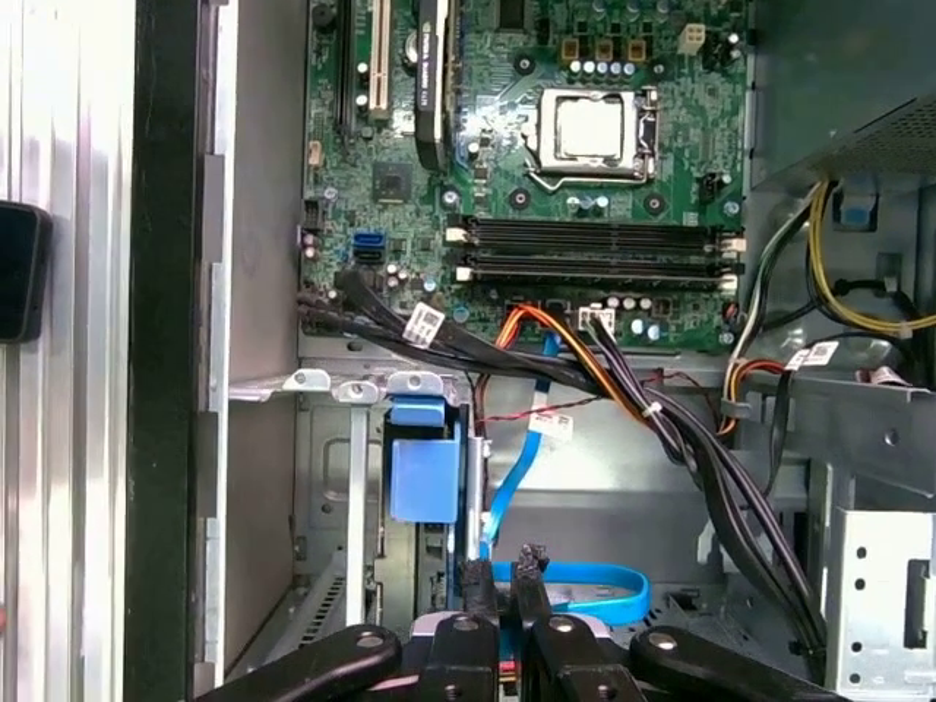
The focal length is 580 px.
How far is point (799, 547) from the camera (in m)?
0.330
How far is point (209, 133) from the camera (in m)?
0.169
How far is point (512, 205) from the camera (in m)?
0.319
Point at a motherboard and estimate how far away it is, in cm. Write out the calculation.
Location: (537, 152)
Edge pixels: (305, 161), (742, 176)
Size in pixels = √((742 - 305)² + (176 - 161)²) = 437 px
Actual size ≈ 24.2 cm
Depth = focal length · actual size / size in pixels = 580 · 24.2 / 437 = 32.1 cm
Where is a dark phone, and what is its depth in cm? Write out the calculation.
Location: (24, 225)
Edge pixels: (26, 205), (26, 341)
Size in pixels = 341 - 205 = 136 px
Actual size ≈ 7.7 cm
Depth = focal length · actual size / size in pixels = 580 · 7.7 / 136 = 32.8 cm
